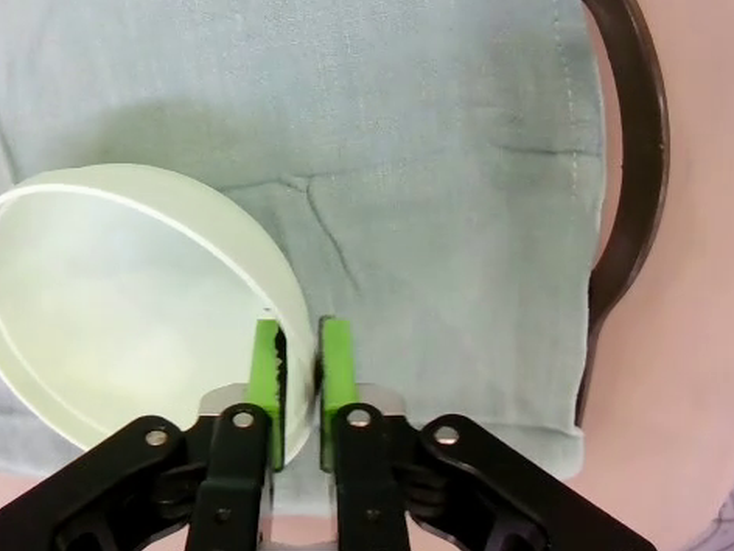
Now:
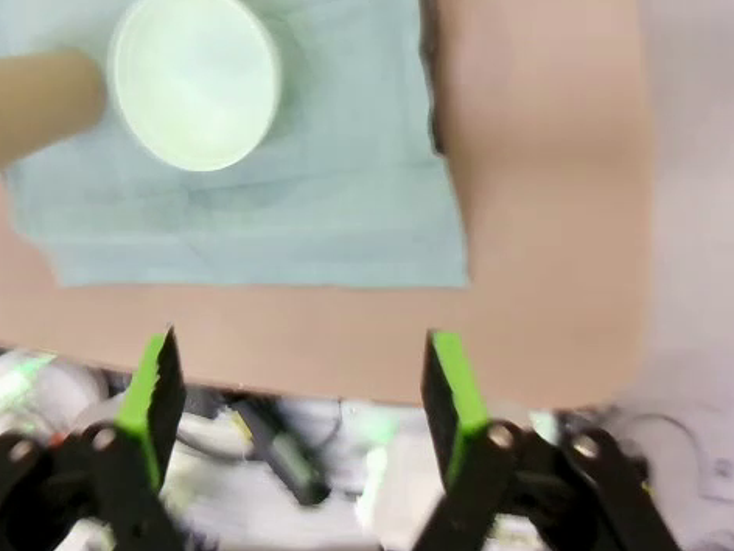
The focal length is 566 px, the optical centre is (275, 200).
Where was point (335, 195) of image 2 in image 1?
hidden
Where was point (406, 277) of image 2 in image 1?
hidden
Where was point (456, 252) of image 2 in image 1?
hidden
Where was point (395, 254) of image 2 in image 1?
hidden
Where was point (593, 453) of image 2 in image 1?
on the gripper
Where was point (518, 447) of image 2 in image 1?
on the gripper
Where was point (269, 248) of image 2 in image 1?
hidden
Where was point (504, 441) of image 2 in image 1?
on the gripper
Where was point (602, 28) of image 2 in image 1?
out of view
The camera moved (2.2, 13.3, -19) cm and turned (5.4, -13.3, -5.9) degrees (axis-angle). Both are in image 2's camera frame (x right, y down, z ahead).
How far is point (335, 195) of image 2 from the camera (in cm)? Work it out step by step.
Match in image 1: hidden, so can't triangulate
Estimated depth ≈ 37.3 cm
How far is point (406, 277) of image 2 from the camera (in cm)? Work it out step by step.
Match in image 1: hidden, so can't triangulate
Estimated depth ≈ 38.7 cm
